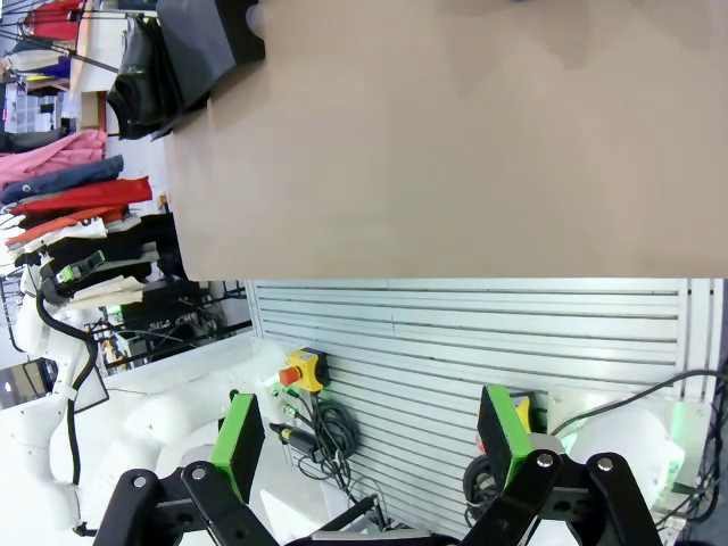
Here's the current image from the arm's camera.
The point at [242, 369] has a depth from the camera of 0.949 m.
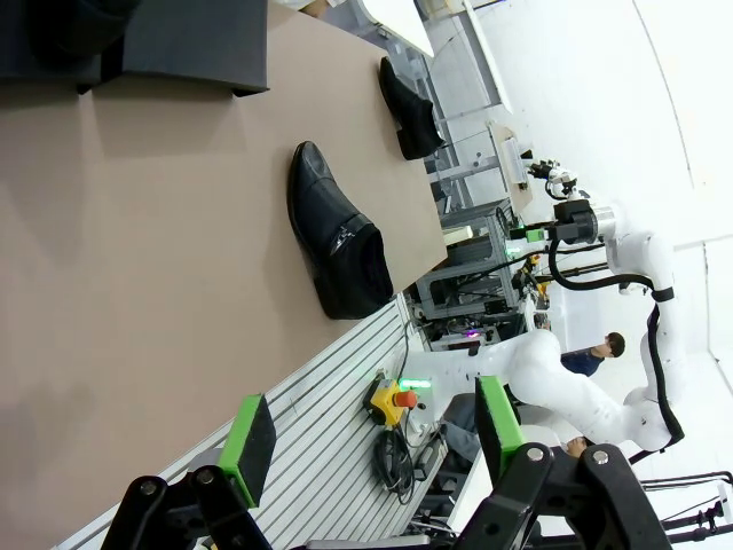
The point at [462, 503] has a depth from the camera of 1.077 m.
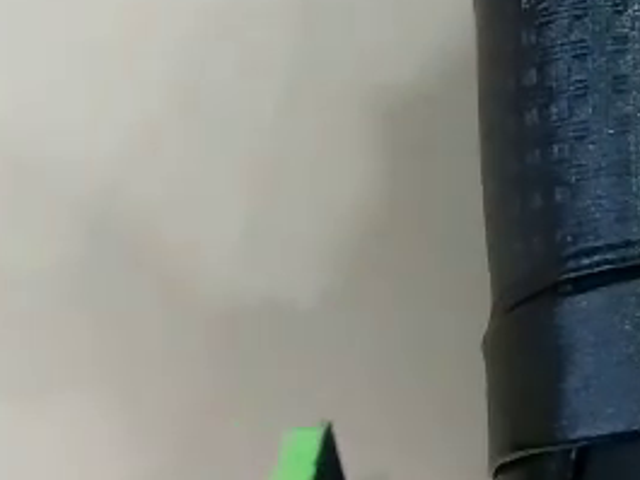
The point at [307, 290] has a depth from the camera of 0.201 m.
